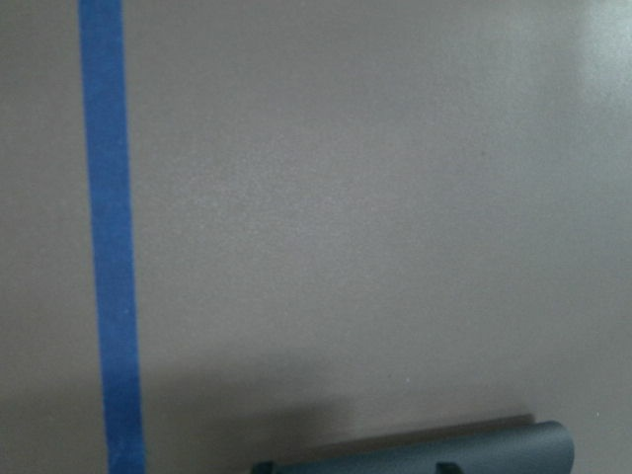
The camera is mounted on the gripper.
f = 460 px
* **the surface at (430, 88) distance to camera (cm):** 17.7
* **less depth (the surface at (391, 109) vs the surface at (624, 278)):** surface at (391, 109)
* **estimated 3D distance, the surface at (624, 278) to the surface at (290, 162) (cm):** 24.2
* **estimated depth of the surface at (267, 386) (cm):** 16.1
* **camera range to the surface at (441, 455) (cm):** 19.0
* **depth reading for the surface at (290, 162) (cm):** 15.1
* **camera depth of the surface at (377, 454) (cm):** 18.1
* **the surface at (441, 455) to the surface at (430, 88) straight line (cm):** 15.0
